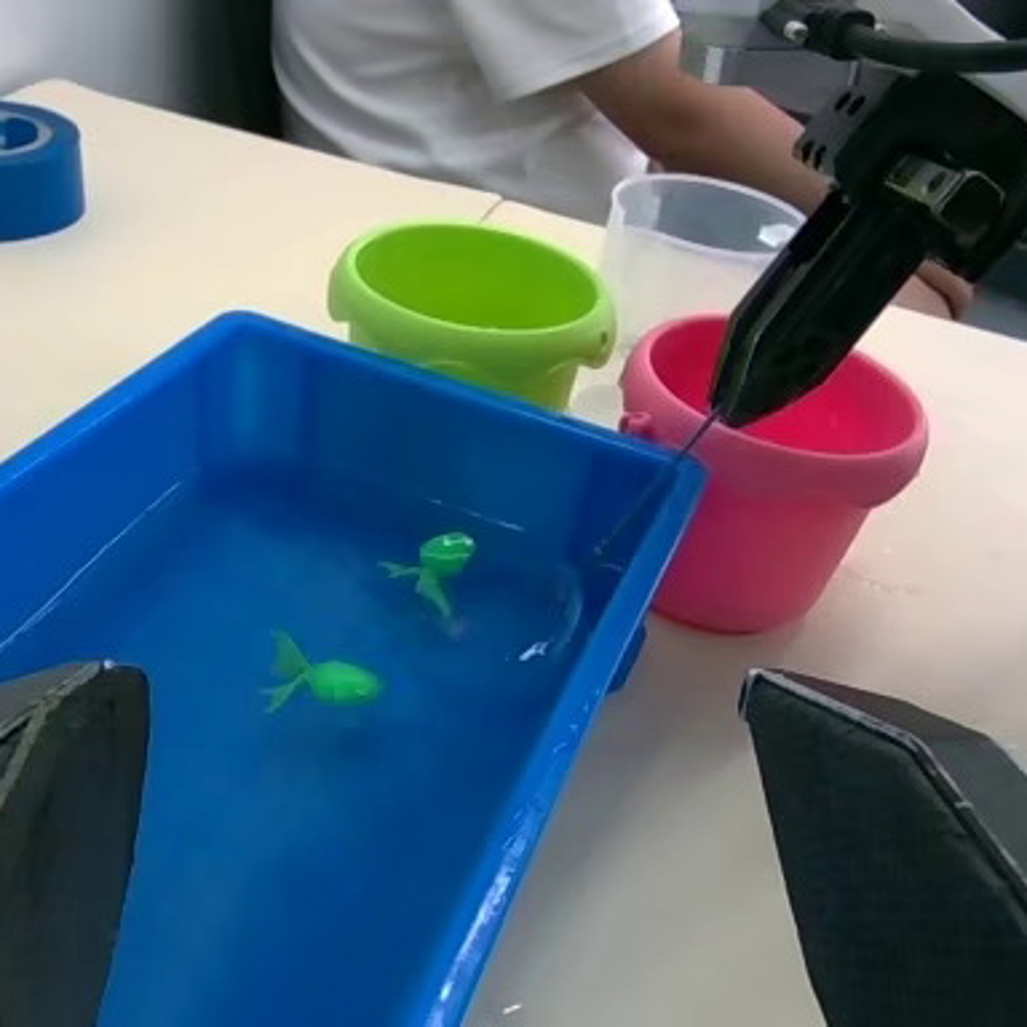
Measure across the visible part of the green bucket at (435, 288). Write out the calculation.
True span ~ 11.5 cm
Edges: (339, 256), (611, 347)
Apparent span = sqrt((611 - 339)**2 + (347 - 256)**2) = 287 px
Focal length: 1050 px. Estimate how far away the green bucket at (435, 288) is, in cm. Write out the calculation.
Distance from the camera = focal length * true span / apparent span = 1050 * 11.5 / 287 = 42.1 cm
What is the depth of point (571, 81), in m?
0.883
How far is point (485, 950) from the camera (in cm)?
20.2
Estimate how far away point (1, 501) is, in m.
0.293
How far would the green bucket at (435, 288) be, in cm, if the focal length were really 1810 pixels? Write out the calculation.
Distance from the camera = focal length * true span / apparent span = 1810 * 11.5 / 287 = 72.5 cm
